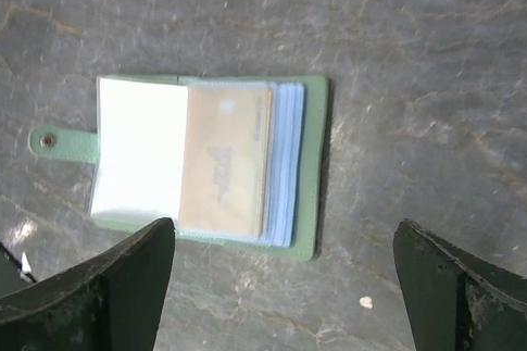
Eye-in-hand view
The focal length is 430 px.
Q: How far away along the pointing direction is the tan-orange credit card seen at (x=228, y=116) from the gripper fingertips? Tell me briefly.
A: 4.2 in forward.
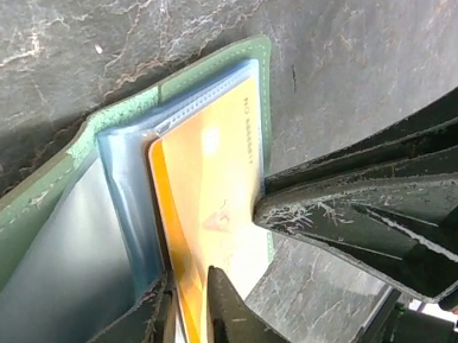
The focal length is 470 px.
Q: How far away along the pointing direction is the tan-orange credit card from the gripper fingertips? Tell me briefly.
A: 1.0 in forward.
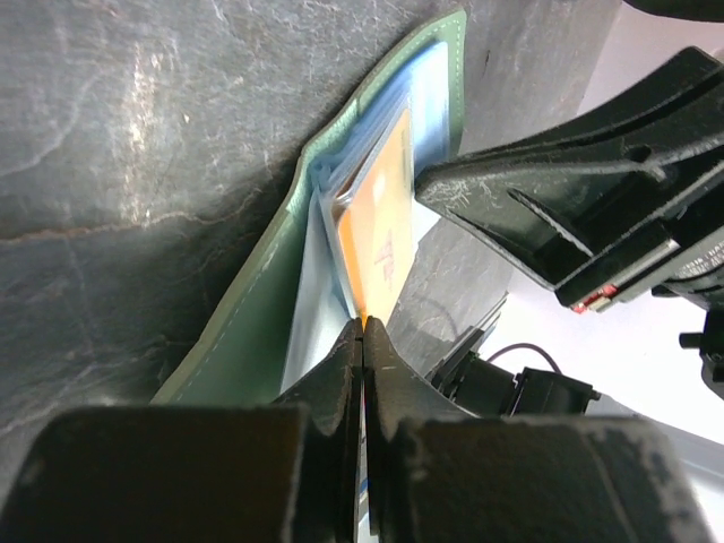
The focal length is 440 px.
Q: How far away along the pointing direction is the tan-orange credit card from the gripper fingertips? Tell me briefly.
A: 1.1 in forward.
